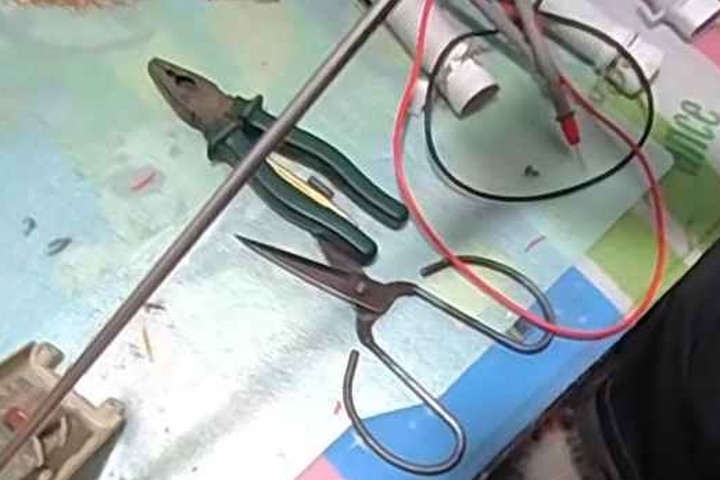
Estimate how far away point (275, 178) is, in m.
0.523
